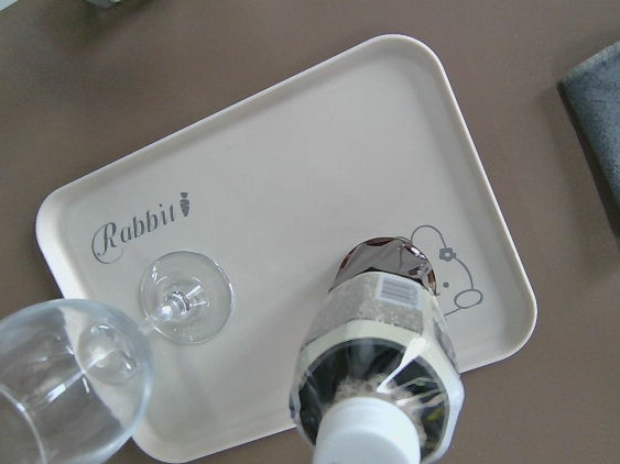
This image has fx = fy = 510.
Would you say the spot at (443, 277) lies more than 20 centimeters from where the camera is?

Yes

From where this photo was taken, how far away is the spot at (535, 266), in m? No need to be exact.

About 0.33 meters

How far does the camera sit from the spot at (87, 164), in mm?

About 369 millimeters

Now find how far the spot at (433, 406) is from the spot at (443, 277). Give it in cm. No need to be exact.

About 18 centimeters

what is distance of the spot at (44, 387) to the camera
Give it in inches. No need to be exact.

About 7 inches

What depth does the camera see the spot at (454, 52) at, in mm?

About 314 millimeters

